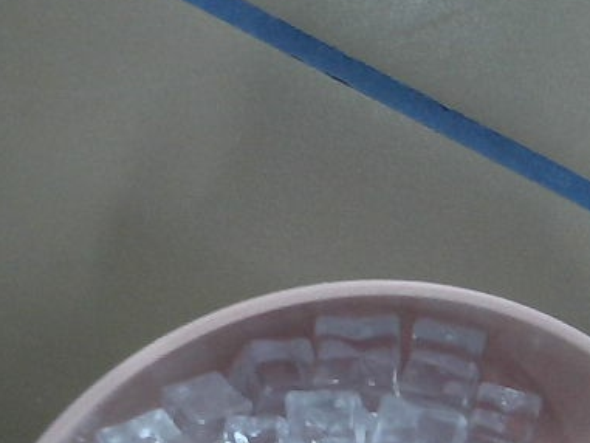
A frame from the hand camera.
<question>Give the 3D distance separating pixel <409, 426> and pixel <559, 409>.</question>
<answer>Approximately 0.05 m.</answer>
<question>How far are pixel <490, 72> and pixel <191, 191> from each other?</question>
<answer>About 0.12 m apart.</answer>
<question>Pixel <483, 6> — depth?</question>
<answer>That's 0.28 m.</answer>
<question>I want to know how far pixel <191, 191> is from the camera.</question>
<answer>It's 0.26 m away.</answer>
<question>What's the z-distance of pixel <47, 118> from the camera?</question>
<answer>Pixel <47, 118> sits about 0.26 m away.</answer>
